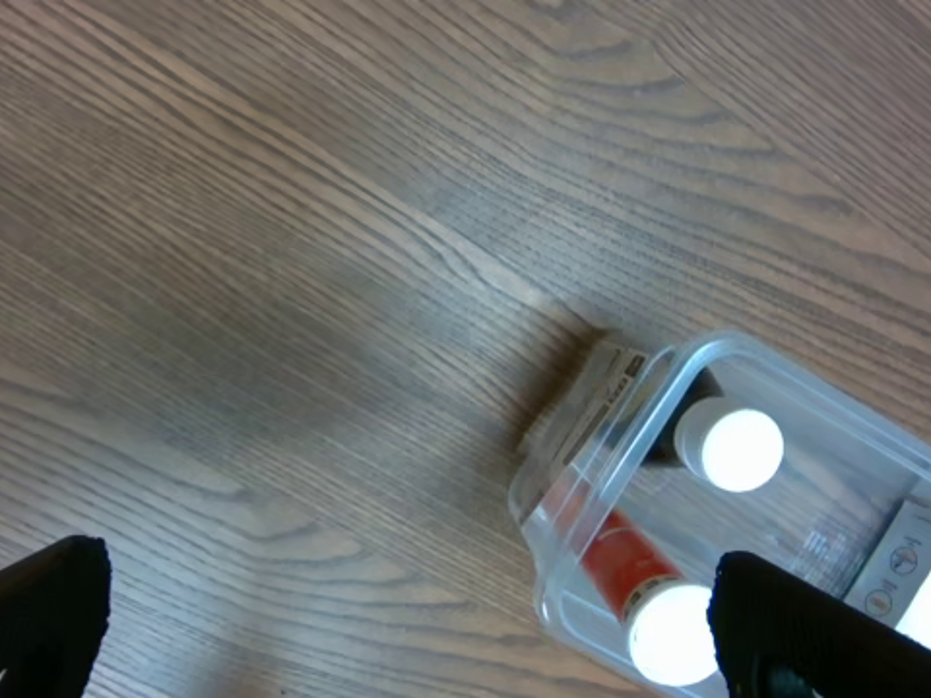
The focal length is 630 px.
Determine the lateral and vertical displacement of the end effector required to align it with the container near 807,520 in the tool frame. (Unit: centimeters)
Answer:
22.5 centimeters right and 16.9 centimeters down
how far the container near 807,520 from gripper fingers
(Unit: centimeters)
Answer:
34.7 centimeters
